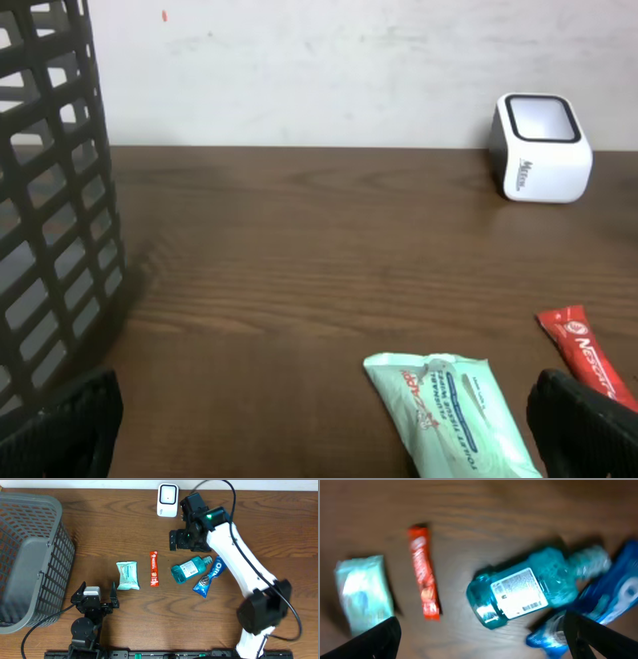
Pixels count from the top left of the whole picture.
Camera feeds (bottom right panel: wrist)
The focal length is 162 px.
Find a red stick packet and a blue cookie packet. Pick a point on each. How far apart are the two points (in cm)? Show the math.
Red stick packet: at (424, 572), depth ~ 24.7 cm
Blue cookie packet: at (613, 591), depth ~ 18.8 cm
Difference in the image plane ~ 24.2 cm
Depth difference = 24.7 - 18.8 = 5.9 cm
Total distance = sqrt(difference in the image plane**2 + depth difference**2) = sqrt(24.2**2 + 5.9**2) = 24.9 cm
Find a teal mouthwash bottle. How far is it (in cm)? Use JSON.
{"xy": [524, 591], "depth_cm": 19.9}
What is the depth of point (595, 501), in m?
0.193
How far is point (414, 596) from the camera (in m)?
0.279
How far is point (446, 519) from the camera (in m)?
0.233
